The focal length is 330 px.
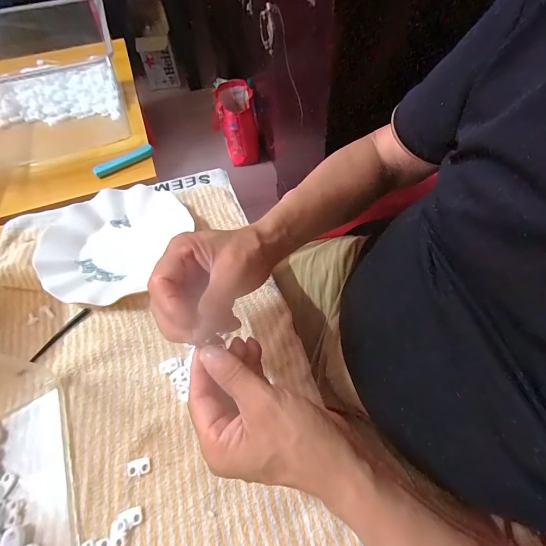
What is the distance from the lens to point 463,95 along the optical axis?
328mm

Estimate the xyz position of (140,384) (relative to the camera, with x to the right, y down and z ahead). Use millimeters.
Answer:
(-132, 112, 338)

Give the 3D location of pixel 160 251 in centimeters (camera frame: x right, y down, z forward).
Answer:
(-14.3, -2.7, 42.3)

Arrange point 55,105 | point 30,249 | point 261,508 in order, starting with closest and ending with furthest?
point 261,508 → point 30,249 → point 55,105

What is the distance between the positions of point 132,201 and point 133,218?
26 millimetres

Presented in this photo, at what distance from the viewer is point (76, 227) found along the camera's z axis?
1.470 feet

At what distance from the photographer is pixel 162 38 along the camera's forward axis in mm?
1599

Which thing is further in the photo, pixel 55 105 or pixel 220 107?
pixel 220 107

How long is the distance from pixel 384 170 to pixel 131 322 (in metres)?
0.346

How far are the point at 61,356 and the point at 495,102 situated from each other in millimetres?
516

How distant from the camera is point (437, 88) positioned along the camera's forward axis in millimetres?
335

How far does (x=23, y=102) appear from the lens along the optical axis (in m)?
0.637

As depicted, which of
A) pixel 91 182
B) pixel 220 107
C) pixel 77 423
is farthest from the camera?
pixel 220 107

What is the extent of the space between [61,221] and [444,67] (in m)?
0.500

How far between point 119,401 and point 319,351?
246 mm

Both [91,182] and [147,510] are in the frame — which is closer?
[147,510]

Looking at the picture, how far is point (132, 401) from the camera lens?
0.329 meters

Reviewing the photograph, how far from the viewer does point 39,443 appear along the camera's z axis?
12.27 inches

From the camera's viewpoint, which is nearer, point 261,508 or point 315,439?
point 315,439

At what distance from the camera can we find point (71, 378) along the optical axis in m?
0.345

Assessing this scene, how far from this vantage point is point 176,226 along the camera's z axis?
44.4 centimetres

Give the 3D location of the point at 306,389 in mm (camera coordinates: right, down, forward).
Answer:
(32, 112, 321)

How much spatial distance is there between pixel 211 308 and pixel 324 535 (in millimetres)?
197
